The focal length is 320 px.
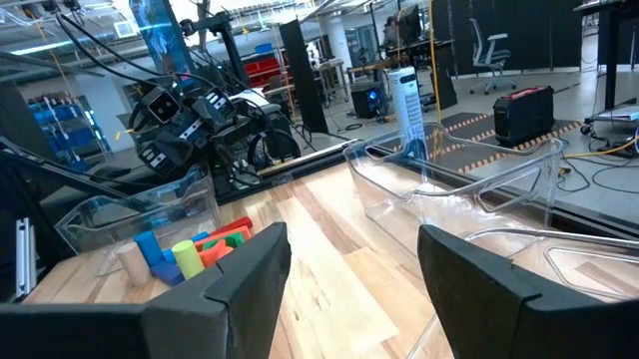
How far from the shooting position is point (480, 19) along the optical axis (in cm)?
450.0

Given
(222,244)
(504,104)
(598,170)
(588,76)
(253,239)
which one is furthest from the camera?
(588,76)

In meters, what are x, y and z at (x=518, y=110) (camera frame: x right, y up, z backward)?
(1.956, 0.735, -3.234)

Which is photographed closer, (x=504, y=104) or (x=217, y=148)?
(x=217, y=148)

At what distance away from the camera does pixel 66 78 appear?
353.7cm

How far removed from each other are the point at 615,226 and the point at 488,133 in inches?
131.00

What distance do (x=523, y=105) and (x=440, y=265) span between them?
3.815 m

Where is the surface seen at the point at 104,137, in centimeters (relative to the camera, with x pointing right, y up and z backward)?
(-258.6, 54.0, -376.5)

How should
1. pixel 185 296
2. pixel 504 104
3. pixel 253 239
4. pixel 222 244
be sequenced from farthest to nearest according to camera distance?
pixel 504 104, pixel 222 244, pixel 253 239, pixel 185 296

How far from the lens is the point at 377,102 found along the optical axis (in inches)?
165.29

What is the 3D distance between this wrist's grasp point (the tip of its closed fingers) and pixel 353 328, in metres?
0.226

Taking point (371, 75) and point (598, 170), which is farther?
point (371, 75)

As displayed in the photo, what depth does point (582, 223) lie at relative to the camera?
341mm

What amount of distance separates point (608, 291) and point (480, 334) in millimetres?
294

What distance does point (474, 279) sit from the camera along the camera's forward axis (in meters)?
0.073

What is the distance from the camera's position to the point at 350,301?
0.335 metres

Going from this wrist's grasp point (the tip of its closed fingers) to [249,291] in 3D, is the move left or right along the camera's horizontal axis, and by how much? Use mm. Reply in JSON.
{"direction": "left", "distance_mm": 27}

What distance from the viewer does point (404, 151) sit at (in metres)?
0.626

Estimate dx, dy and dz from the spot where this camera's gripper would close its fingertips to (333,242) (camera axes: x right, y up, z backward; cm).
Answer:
(0.3, -6.4, -34.0)

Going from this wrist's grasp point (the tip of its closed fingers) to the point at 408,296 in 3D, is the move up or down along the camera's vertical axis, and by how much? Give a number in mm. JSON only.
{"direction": "down", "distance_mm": 95}

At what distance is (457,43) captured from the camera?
4700 mm

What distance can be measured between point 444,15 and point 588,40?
1.806m

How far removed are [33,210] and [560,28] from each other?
531.9cm

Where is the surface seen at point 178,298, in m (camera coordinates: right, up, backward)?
(-0.027, -0.021, -0.059)

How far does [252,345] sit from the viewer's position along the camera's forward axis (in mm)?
71

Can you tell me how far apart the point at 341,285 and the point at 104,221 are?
1.865ft
